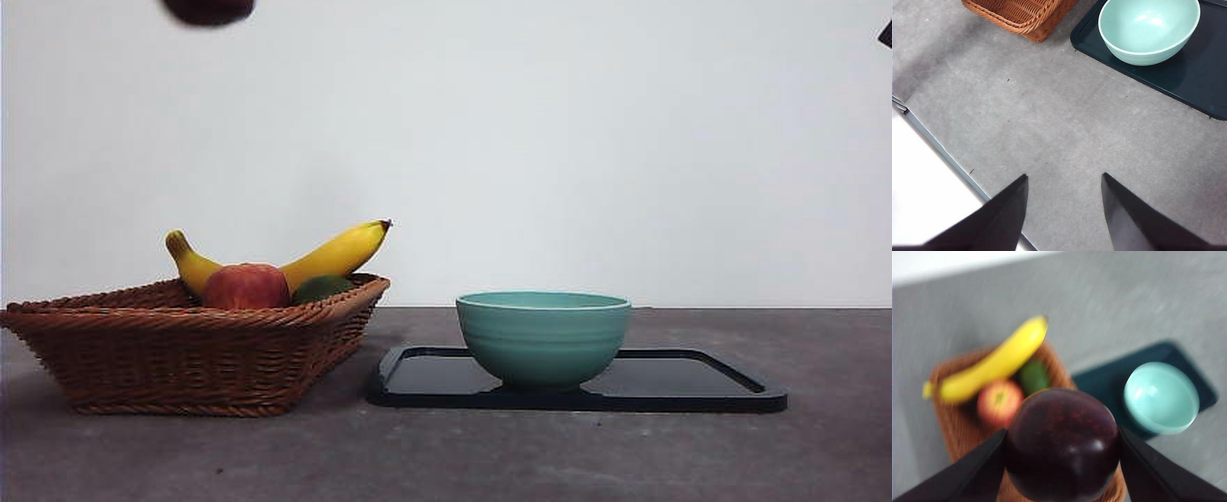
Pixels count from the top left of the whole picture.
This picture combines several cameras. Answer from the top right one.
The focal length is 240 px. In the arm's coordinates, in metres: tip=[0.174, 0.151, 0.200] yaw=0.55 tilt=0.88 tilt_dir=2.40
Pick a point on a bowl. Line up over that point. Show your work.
Bowl: pixel (1148, 29)
Where the gripper would land: (1112, 215)
Error right in the image ≈ 0.078 m
Error up in the image ≈ 0.255 m
Image right, in the arm's axes = (cos(yaw), sin(yaw)) = (cos(0.55), sin(0.55)) = (0.853, 0.523)
Image up, in the arm's axes = (-sin(yaw), cos(yaw)) = (-0.523, 0.853)
Move = error right × image right + error up × image up = 0.078 × (0.853, 0.523) + 0.255 × (-0.523, 0.853) = (-0.067, 0.258) m
Goal = tip + move = (0.174, 0.151) + (-0.067, 0.258) = (0.107, 0.409) m
Length of the move = √((-0.067)² + 0.258²) = 0.267 m
Lined up already (within 0.02 m)? 0.267 ≥ 0.02, so no
